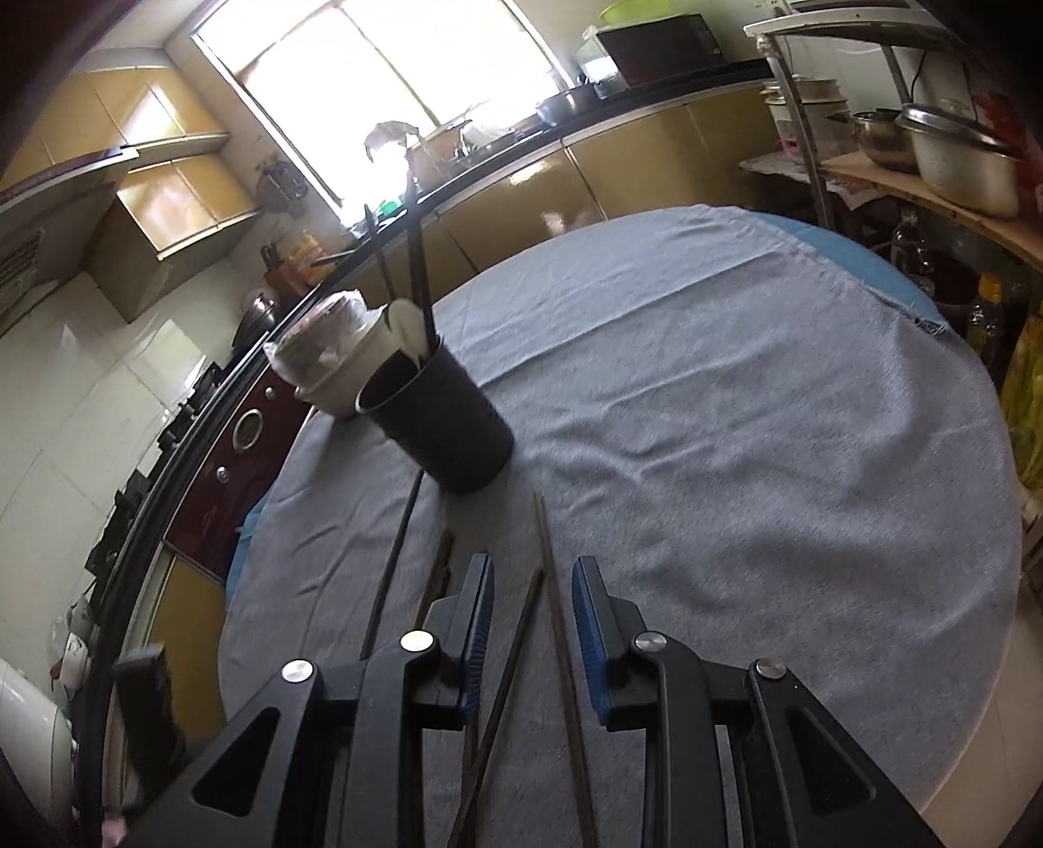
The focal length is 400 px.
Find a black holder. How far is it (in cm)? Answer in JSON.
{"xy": [432, 410], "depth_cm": 25.5}
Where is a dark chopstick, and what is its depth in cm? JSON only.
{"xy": [573, 731], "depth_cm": 15.7}
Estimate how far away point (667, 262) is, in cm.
37.8
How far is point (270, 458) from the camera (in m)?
0.67
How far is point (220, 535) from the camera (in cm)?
50.4
